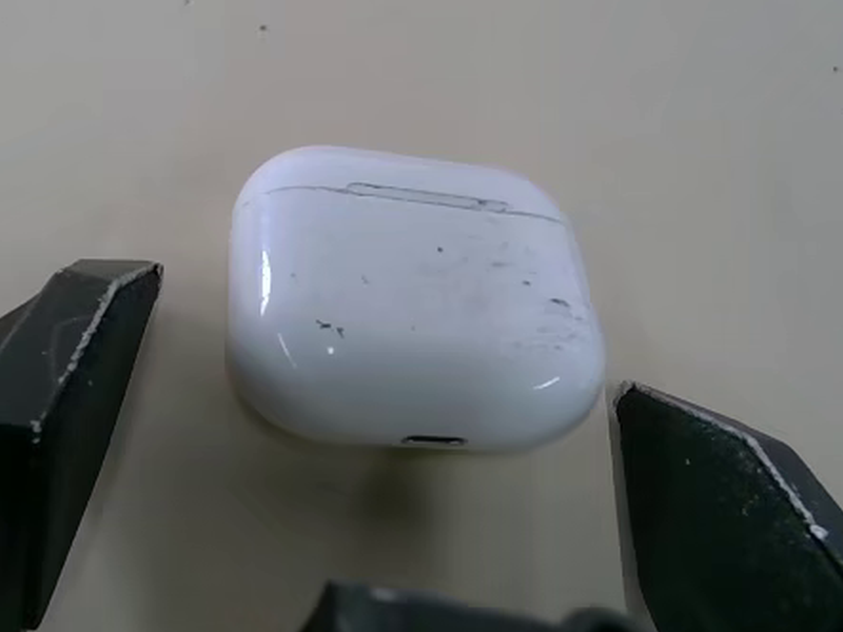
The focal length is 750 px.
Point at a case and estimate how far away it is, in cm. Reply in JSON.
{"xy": [404, 305], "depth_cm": 9.0}
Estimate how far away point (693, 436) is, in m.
0.086
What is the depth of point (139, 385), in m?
0.100
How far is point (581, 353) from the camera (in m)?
0.090
